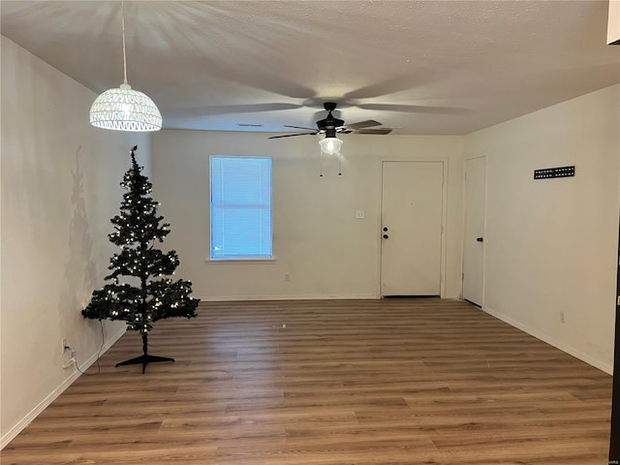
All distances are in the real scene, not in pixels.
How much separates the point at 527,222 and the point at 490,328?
1.31 m

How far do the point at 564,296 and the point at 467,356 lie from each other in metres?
1.17

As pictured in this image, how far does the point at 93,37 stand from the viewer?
2385 mm

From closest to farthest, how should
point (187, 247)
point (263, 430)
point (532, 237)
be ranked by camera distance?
1. point (263, 430)
2. point (532, 237)
3. point (187, 247)

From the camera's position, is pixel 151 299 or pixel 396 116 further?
pixel 396 116

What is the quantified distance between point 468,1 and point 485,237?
12.9 ft

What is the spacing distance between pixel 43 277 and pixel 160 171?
10.0ft

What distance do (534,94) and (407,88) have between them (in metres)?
1.24

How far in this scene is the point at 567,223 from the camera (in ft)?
12.8

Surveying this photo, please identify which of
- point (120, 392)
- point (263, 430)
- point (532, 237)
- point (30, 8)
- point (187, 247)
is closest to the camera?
point (30, 8)

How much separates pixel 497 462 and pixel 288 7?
108 inches

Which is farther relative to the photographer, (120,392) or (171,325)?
(171,325)

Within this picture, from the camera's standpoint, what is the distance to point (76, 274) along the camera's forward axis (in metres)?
3.27

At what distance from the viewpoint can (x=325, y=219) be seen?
5.93 meters

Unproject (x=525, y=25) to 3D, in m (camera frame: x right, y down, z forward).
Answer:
(1.21, -1.16, 2.20)

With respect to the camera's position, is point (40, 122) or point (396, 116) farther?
point (396, 116)

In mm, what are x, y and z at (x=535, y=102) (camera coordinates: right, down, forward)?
(2246, -1299, 3920)

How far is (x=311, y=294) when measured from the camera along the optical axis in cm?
599

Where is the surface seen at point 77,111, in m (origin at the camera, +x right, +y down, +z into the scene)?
(-1.95, -1.01, 3.30)

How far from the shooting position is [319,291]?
19.7 ft

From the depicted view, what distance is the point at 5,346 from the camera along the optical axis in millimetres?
2373

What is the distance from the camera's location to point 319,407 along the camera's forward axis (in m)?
2.83

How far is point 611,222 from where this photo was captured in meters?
3.39
